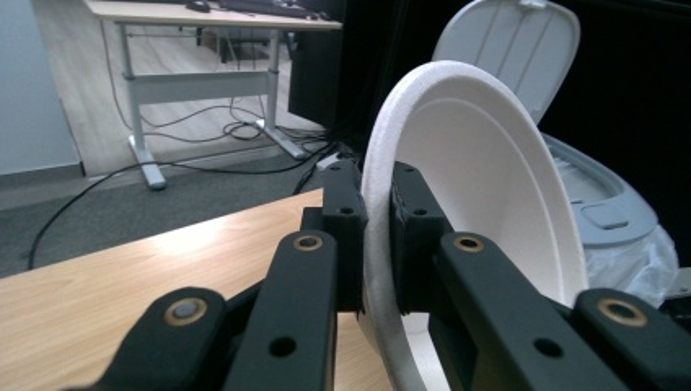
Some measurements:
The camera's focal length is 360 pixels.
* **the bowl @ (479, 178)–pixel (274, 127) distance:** 2.16 meters
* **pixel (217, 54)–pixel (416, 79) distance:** 3.70 meters
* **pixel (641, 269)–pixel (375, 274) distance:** 0.27 meters
